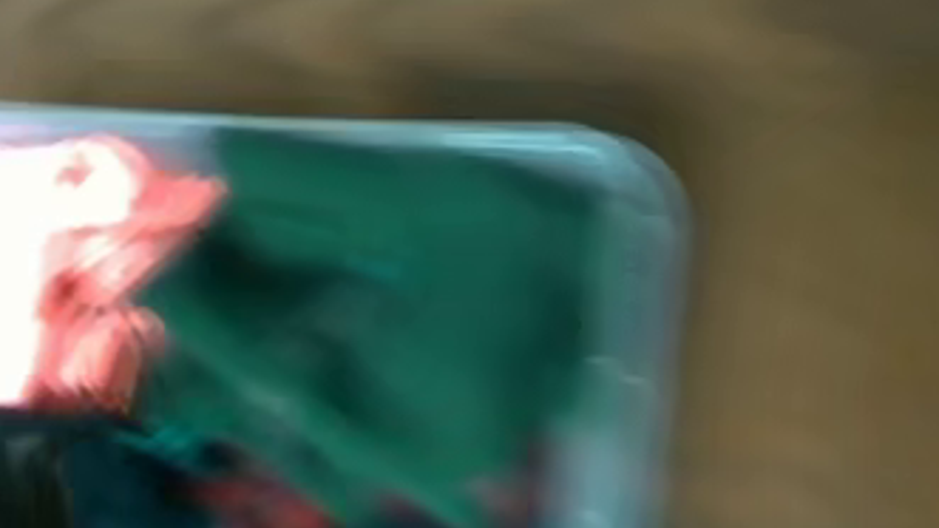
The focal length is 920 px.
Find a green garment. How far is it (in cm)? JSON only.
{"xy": [367, 305], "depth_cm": 33.9}
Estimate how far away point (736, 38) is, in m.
0.49
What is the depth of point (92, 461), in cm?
33.8
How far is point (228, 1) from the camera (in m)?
0.56
